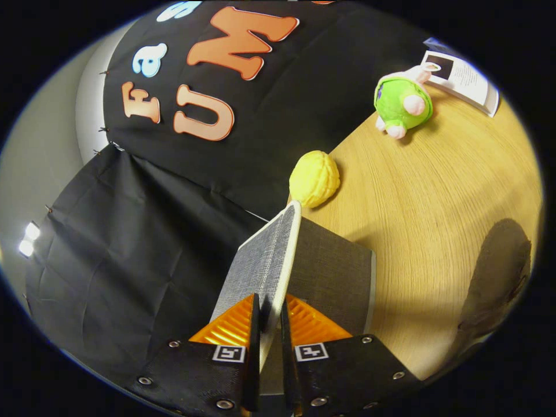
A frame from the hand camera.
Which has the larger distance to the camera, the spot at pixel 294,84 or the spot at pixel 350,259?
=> The spot at pixel 294,84.
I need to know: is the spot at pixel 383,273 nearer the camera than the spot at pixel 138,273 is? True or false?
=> True.
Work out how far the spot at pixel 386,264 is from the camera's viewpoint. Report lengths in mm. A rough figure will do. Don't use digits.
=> Two hundred forty-three millimetres.
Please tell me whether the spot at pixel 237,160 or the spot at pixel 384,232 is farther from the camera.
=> The spot at pixel 237,160.
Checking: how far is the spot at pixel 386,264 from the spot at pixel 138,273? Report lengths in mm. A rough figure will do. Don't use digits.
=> Nine hundred forty-two millimetres.
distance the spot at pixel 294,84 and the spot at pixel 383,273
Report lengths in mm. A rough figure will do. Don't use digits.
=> Six hundred forty-eight millimetres.
